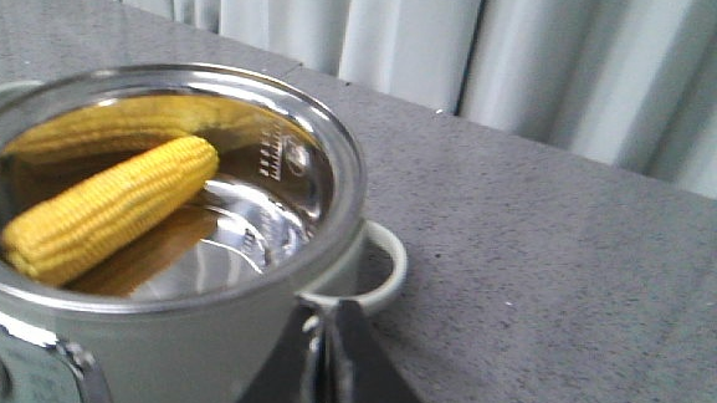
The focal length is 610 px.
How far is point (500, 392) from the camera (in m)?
0.40
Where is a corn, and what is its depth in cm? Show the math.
Pixel: (68, 231)
Opposite edges: (95, 175), (130, 242)
Span in the image = sqrt((130 - 95)^2 + (242 - 175)^2) = 76 px
Physical span ≈ 4.8 cm
Distance = focal length * physical span / span in the image = 610 * 4.8 / 76 = 38.5 cm
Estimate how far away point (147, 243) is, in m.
0.43
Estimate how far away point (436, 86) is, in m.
0.69
